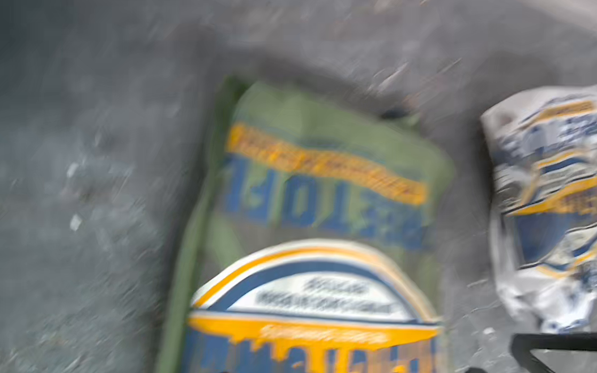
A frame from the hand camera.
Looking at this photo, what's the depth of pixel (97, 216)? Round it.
20 cm
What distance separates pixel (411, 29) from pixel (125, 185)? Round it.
25 cm
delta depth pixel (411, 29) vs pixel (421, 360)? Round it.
9 cm
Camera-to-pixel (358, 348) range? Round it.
20 cm
